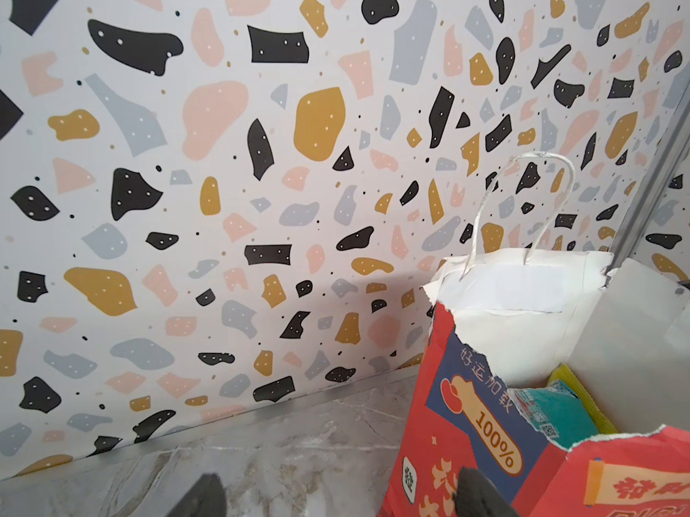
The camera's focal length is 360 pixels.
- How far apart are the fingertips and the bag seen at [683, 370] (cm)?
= 32.5
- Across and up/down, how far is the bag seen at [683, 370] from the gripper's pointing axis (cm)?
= right: 26.6; down: 9.6
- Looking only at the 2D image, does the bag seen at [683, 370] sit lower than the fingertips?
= no
